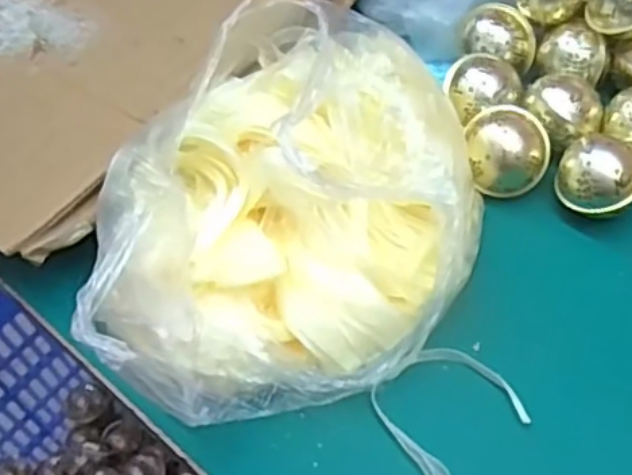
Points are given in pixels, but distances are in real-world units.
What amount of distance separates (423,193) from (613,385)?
0.550 ft

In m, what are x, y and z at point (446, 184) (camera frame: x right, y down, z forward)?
(0.081, -0.033, 0.487)

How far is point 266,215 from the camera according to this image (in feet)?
1.733

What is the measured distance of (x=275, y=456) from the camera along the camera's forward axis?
47.3cm

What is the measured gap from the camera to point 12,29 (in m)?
0.720

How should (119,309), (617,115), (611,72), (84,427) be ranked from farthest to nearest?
(84,427), (611,72), (617,115), (119,309)

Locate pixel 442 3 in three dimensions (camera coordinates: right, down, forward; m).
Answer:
(0.105, -0.193, 0.647)

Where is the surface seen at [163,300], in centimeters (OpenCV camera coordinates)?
(-8.5, 3.5, 45.5)

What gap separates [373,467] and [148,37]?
0.398 m

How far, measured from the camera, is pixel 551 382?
0.483 meters

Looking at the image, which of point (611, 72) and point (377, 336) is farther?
point (611, 72)

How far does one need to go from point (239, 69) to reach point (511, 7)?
0.228 metres

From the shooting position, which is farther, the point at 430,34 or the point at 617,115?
the point at 430,34

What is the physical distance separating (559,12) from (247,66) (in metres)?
0.250

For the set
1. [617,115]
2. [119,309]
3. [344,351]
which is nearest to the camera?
[119,309]

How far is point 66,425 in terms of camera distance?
4.106 feet

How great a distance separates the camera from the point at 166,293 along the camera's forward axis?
456 millimetres

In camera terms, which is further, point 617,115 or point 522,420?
point 617,115

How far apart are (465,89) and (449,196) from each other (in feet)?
0.443

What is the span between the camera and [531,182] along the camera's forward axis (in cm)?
55.7

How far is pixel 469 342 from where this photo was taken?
504 mm

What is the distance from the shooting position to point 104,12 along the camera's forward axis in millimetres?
706

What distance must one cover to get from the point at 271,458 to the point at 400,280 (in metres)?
0.134
